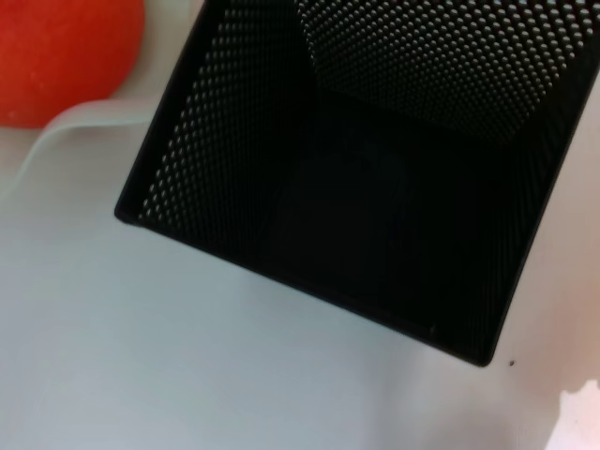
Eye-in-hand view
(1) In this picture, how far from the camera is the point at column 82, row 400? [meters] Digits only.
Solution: 0.213
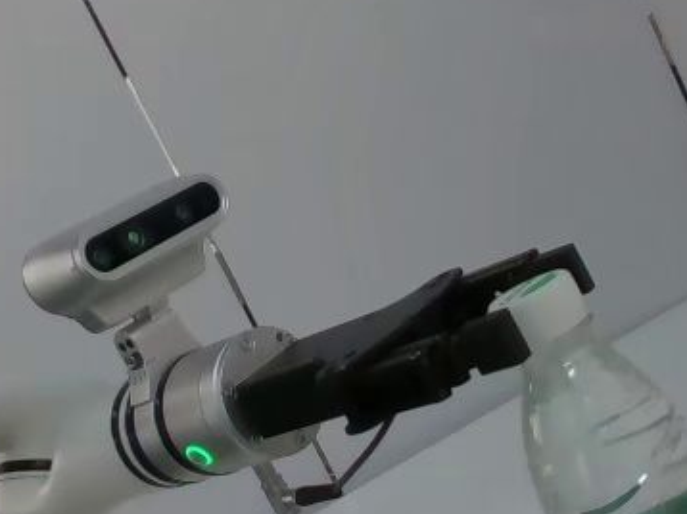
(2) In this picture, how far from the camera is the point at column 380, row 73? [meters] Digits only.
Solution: 0.907
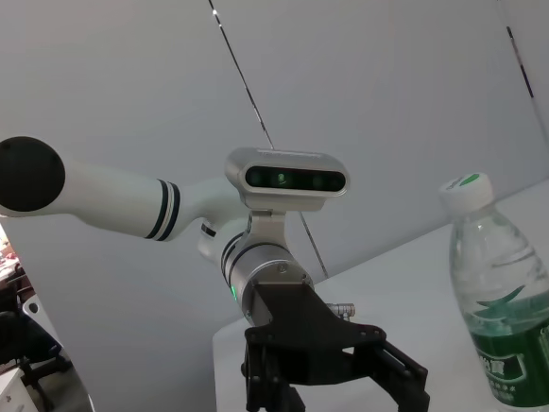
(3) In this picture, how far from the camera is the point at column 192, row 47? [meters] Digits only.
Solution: 0.832
